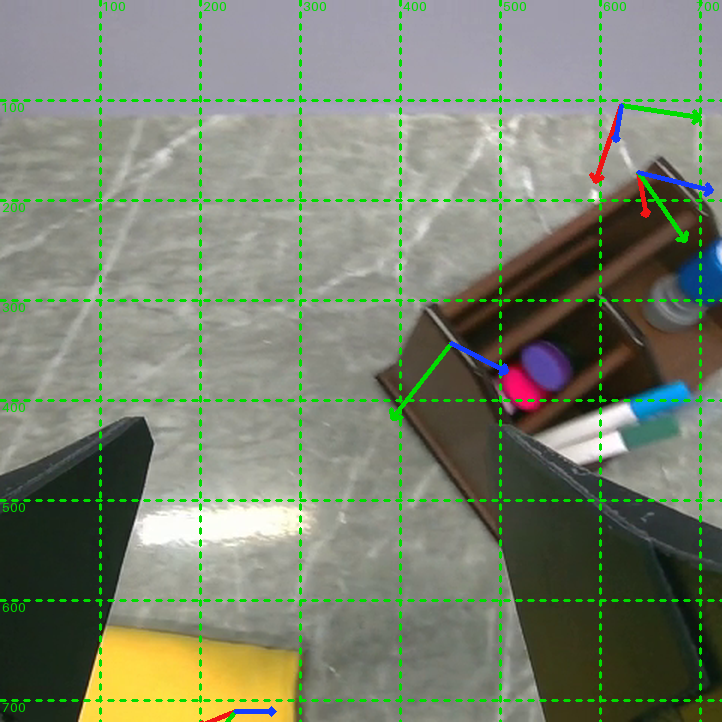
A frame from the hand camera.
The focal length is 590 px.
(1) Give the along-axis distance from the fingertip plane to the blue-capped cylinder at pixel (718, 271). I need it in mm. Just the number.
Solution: 159
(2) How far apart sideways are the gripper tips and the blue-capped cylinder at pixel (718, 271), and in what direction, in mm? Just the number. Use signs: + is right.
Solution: +207
